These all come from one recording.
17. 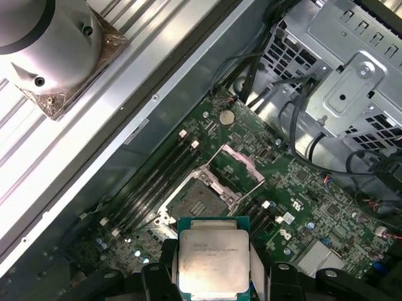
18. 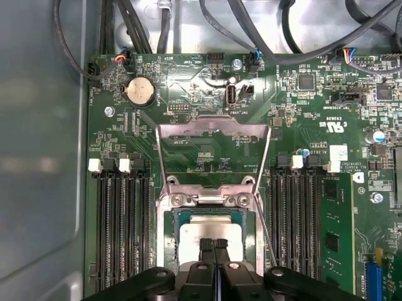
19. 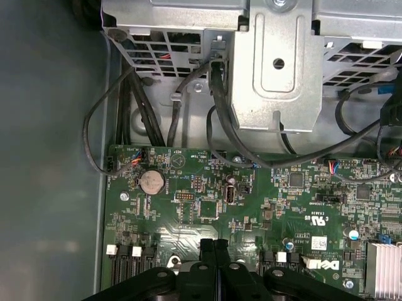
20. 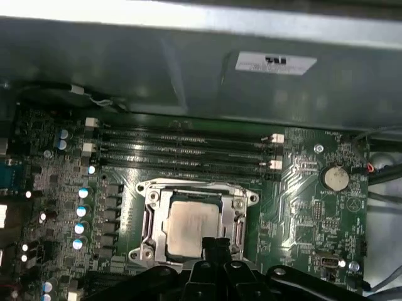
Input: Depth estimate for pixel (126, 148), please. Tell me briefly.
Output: Depth: 20.8 cm.
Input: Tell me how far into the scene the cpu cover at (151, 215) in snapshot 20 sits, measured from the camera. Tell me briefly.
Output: The depth is 20.2 cm.
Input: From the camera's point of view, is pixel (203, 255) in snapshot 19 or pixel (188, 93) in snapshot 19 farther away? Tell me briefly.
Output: It would be pixel (188, 93) in snapshot 19.
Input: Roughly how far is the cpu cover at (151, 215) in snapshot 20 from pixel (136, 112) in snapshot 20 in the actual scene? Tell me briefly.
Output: Roughly 8.7 cm in a straight line.
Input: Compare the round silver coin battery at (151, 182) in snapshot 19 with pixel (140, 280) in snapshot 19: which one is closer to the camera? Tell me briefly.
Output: Pixel (140, 280) in snapshot 19, by the look of it.
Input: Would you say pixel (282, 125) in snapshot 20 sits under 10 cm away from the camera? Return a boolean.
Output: False
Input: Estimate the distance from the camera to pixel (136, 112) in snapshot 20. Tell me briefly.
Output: I'd say 21.2 cm.
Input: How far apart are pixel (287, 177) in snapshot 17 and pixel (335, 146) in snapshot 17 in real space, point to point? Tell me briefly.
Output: ~8.3 cm
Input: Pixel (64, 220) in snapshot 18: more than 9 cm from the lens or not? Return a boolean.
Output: True
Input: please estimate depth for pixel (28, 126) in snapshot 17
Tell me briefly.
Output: The depth is 36.3 cm.
